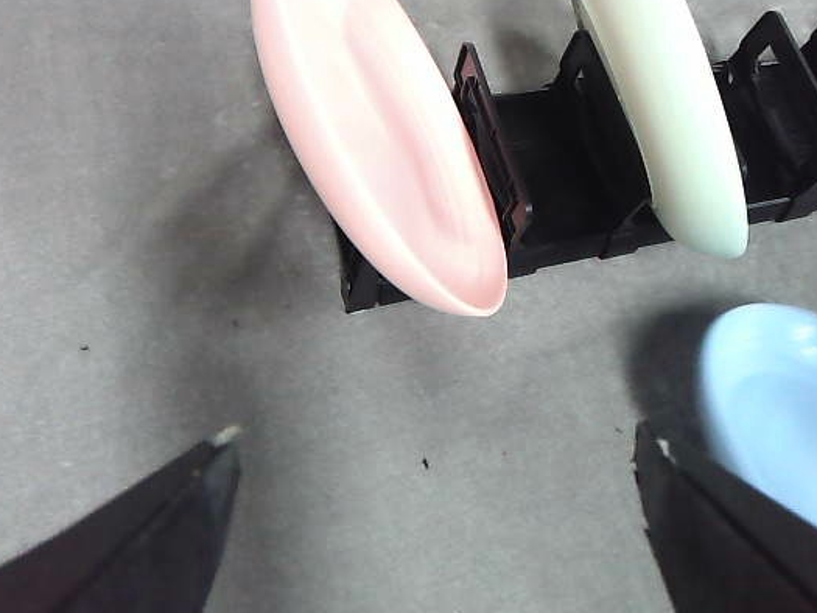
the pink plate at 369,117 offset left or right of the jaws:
Left: 3.2cm
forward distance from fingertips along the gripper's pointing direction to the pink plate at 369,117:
22.5cm
